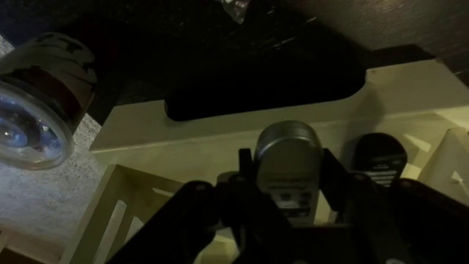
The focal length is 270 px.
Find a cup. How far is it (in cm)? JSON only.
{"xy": [40, 99], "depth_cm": 19.7}
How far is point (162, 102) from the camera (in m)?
0.364
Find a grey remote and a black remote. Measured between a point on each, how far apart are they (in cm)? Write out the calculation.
Grey remote: pixel (288, 161), depth ≈ 15.7 cm
Black remote: pixel (381, 158), depth ≈ 26.6 cm
Difference across the image ≈ 11.4 cm
Depth difference = 26.6 - 15.7 = 10.9 cm
Total distance = √(difference across the image² + depth difference²) = √(11.4² + 10.9²) = 15.8 cm
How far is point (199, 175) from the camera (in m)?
0.344
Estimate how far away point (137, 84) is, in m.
0.354
